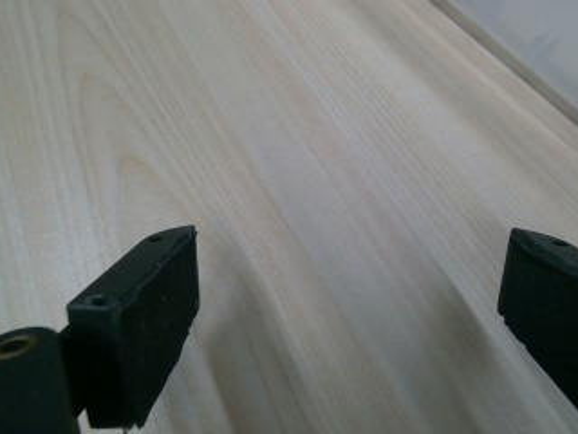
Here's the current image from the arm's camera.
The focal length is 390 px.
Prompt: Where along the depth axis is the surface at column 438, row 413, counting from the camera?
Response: Approximately 4 in.

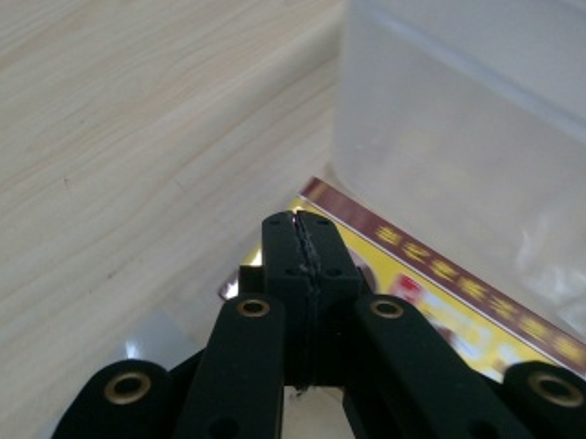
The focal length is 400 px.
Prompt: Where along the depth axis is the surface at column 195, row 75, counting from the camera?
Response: Approximately 9 in.

